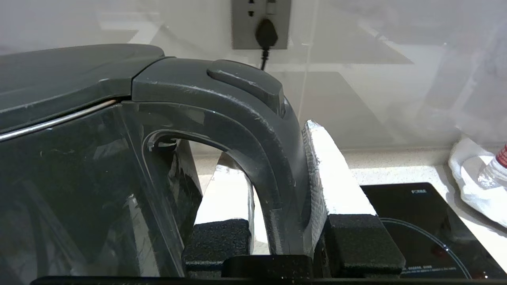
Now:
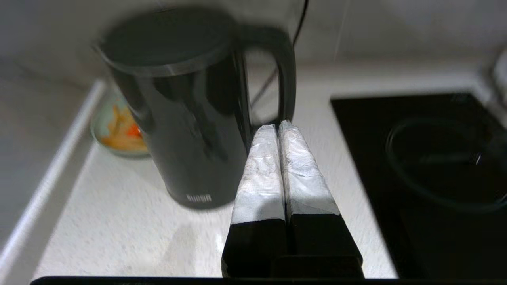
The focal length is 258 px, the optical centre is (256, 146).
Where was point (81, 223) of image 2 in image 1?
out of view
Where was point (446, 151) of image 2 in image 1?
[409, 258]
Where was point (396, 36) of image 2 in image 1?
[353, 130]
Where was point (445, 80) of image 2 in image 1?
[406, 170]
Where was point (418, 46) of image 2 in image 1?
[375, 138]
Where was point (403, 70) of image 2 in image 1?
[363, 160]
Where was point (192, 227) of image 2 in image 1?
out of view
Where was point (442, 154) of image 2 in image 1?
[405, 262]
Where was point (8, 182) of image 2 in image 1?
out of view
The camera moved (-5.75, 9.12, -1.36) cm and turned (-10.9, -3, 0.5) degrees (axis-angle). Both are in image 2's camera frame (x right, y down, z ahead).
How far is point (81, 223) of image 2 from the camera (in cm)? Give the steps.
Match in image 1: out of view, so can't triangulate
Depth by eye ≈ 37.4 cm
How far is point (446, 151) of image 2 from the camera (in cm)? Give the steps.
Match in image 1: (409, 258)
Lens distortion: small
With the camera's turn undone = (409, 258) rotated by (10.9, 3, -0.5) degrees = (418, 205)
Parallax in y = 205 - 151 = 54 px
Pixels from centre = 205 - 146 = 59 px
Depth = (focal length · move down - pixels from centre · move ahead) / parallax = (258 · 9.12 - 59 · (-1.36)) / 54 = (2352.96 - (-80.24)) / 54 = 2433.2 / 54 = 45.1 cm
